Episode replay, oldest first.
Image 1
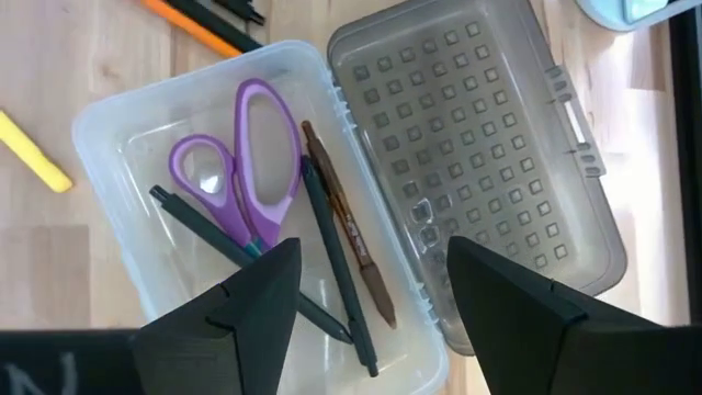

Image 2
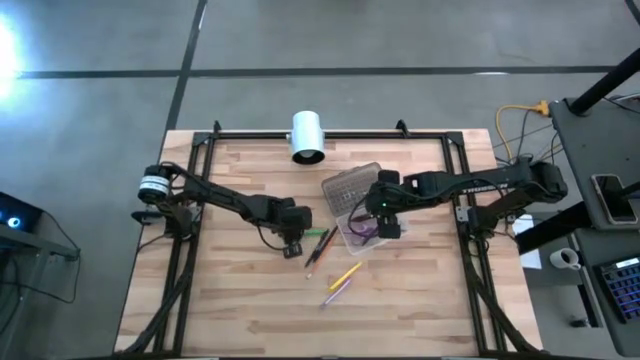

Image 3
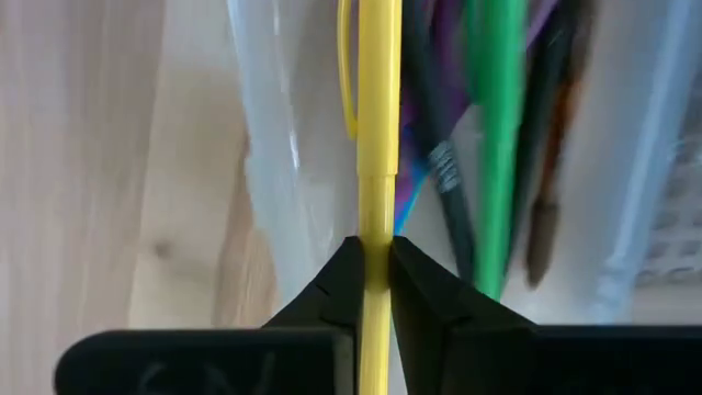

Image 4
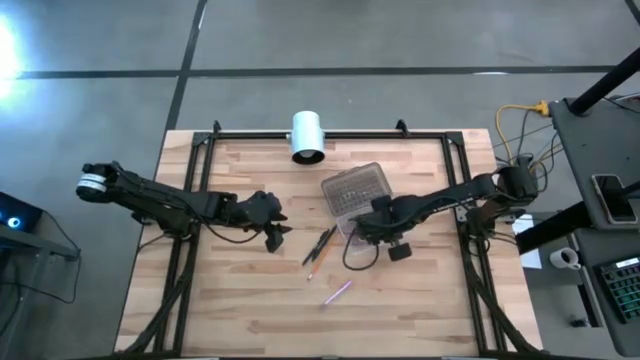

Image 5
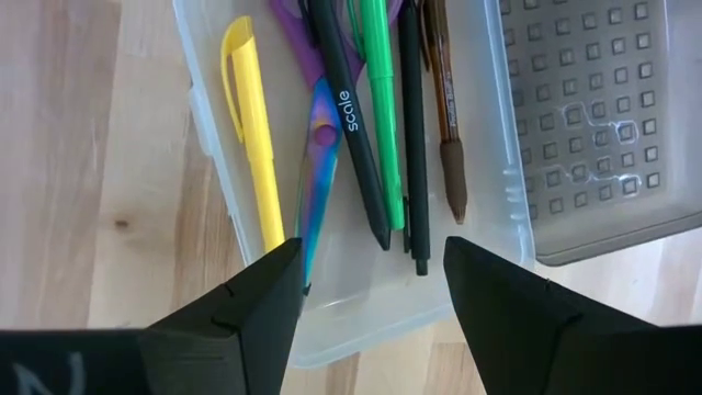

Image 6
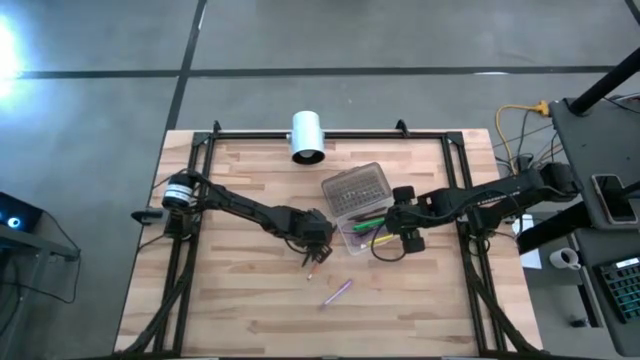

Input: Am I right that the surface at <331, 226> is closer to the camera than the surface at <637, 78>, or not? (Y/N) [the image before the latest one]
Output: Y
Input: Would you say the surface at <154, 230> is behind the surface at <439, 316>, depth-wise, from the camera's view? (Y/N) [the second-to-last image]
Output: N
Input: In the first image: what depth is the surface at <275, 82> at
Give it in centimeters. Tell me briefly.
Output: The surface at <275, 82> sits about 22.3 centimetres away.
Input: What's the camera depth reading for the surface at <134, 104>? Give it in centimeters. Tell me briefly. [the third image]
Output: I'd estimate 12.4 centimetres.
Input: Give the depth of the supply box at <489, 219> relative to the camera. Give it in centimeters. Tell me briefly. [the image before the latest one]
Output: 20.9 centimetres, roughly.
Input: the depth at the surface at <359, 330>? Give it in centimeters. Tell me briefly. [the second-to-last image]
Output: Depth: 19.5 centimetres.
